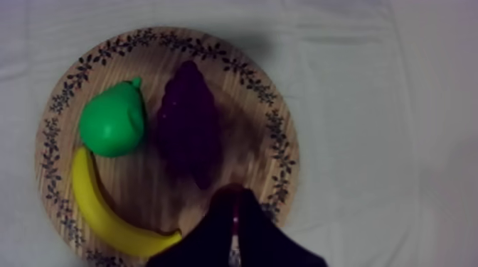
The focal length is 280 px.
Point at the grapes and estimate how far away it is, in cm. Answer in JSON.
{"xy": [189, 121], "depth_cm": 25.6}
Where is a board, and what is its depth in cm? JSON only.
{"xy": [281, 142], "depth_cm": 31.8}
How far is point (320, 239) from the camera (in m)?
0.345
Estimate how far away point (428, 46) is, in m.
0.396
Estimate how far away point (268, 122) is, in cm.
31.5
